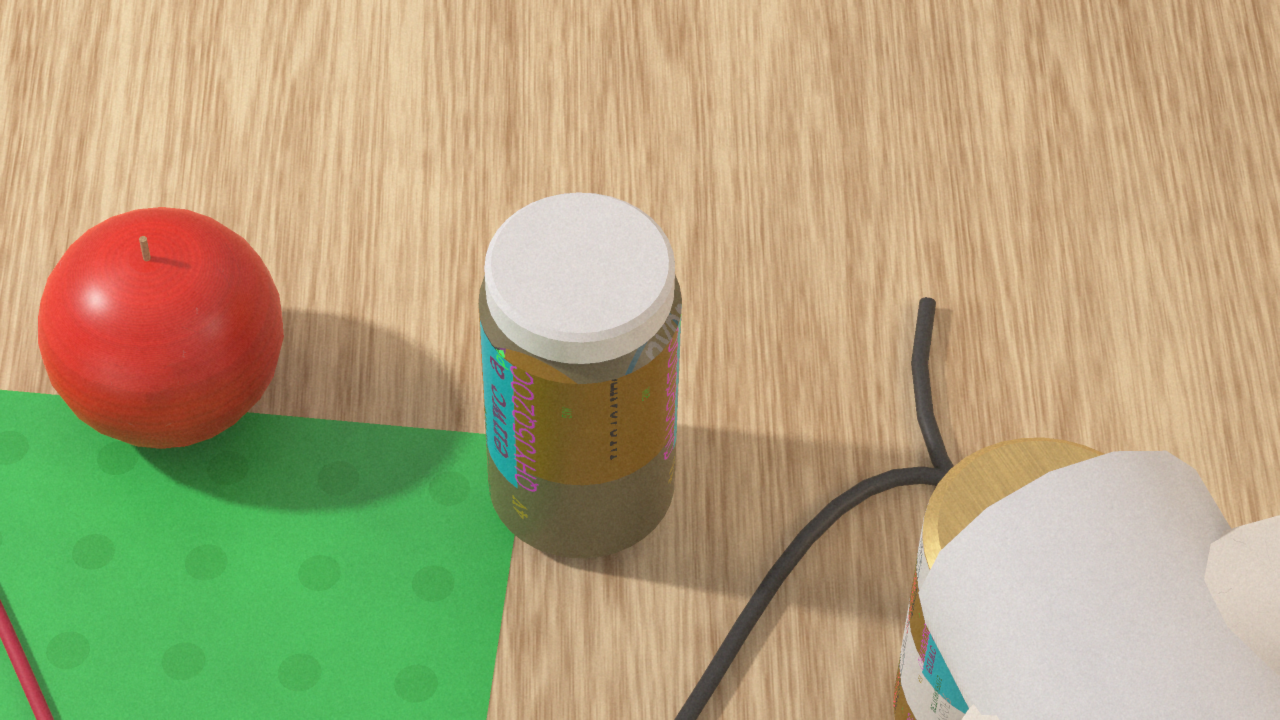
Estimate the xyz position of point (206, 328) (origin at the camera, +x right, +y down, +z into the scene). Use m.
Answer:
(-0.142, -0.010, 0.919)

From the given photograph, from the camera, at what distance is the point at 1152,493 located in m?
0.585

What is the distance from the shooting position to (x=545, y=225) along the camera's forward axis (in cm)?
87.0

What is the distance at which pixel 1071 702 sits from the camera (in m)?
0.564

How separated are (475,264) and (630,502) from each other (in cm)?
14.2

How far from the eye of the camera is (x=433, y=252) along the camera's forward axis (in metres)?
1.024

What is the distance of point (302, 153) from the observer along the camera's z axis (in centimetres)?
105.1

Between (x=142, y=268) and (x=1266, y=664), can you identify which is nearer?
(x=1266, y=664)

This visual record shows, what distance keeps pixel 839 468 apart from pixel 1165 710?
1.373ft

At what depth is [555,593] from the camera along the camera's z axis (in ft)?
3.078

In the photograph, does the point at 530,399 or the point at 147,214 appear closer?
the point at 530,399

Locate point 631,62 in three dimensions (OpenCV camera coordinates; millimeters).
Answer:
(-3, -115, 1081)

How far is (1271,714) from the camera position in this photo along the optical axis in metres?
0.552

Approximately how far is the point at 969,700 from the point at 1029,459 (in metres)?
0.249

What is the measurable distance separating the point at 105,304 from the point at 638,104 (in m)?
0.244

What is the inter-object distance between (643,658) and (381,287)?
0.594 ft

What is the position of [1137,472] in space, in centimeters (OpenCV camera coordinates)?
(10.4, 2.4, 58.7)

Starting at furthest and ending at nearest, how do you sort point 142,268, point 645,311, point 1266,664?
point 142,268, point 645,311, point 1266,664

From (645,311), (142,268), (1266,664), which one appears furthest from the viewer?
(142,268)

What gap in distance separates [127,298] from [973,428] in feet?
0.968

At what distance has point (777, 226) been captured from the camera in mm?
1033

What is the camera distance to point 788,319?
1008mm

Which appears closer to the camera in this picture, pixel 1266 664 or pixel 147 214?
pixel 1266 664
